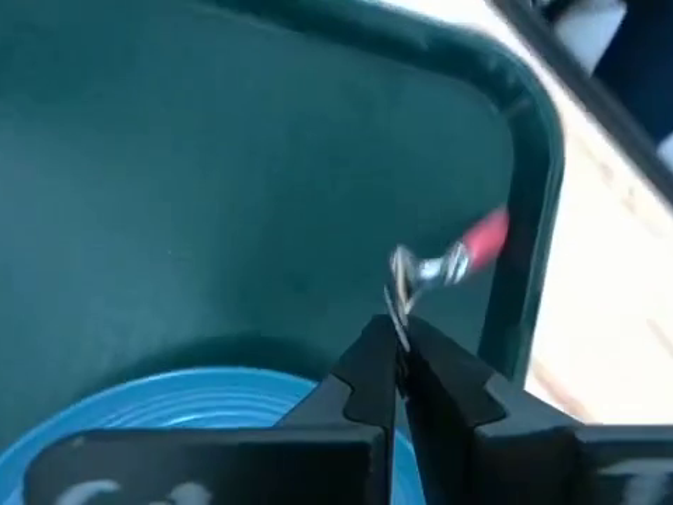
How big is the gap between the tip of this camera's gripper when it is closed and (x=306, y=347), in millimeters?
142

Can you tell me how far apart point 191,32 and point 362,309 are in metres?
0.173

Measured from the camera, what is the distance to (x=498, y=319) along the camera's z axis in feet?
0.826

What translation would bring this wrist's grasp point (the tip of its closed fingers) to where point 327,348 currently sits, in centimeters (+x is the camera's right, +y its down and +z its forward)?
(-1.9, 3.2, 13.6)

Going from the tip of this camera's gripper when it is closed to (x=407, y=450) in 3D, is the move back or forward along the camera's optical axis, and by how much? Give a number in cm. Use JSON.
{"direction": "forward", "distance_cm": 10.7}

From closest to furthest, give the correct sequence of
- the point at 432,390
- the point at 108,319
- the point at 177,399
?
the point at 432,390 → the point at 177,399 → the point at 108,319

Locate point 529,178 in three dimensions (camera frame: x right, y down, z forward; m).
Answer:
(0.111, -0.042, 0.256)

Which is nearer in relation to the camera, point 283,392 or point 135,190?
point 283,392

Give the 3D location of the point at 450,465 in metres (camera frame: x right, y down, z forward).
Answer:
(0.017, 0.032, 0.067)

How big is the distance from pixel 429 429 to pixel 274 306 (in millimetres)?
171

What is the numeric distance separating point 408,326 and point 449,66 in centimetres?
20.7

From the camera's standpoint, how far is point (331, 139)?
9.89 inches

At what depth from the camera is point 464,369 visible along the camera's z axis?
0.074m

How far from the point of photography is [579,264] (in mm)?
267

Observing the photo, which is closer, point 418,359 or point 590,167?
point 418,359

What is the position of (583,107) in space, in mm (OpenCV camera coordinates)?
(152, -89, 272)

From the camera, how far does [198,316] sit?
237mm

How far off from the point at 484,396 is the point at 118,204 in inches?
8.66

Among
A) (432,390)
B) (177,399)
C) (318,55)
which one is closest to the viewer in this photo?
(432,390)

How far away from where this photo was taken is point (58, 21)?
0.235 m

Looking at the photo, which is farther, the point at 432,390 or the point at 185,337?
the point at 185,337

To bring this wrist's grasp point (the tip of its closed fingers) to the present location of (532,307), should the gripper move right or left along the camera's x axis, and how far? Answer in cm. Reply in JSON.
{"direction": "right", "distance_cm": 9.2}

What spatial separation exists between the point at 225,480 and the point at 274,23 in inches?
10.12

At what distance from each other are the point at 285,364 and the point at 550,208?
168 mm

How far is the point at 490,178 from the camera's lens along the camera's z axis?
0.262m

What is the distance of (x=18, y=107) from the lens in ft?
0.755

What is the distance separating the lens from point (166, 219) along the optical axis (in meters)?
0.237
